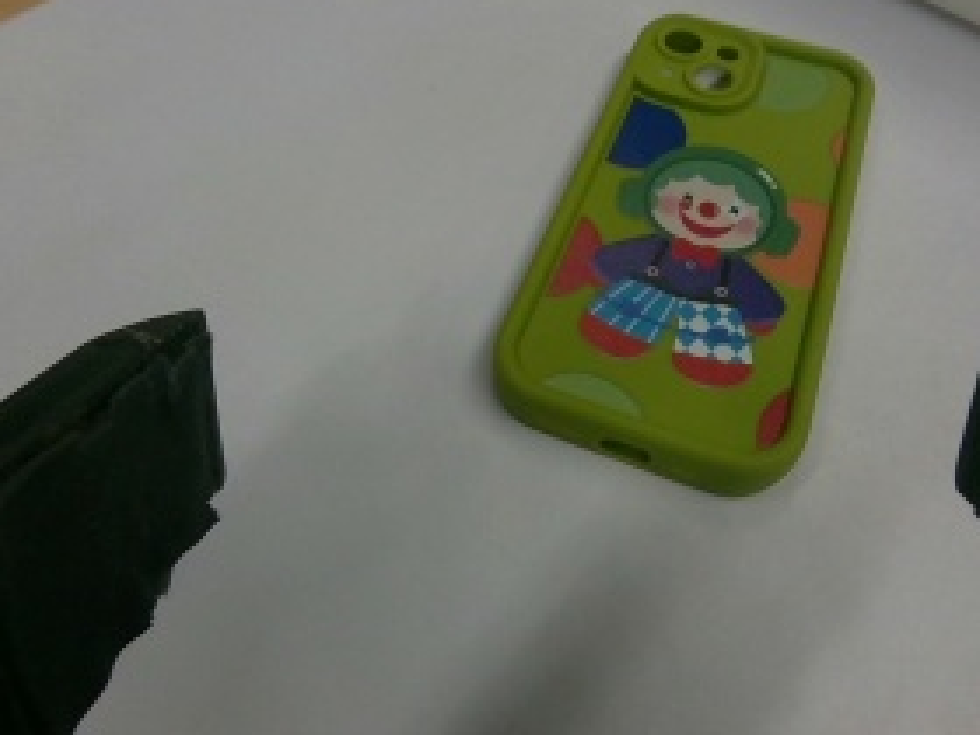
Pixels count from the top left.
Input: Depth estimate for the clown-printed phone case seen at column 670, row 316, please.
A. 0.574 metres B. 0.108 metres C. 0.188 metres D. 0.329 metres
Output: C
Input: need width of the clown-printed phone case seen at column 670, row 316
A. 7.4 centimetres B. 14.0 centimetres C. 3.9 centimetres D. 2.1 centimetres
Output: A
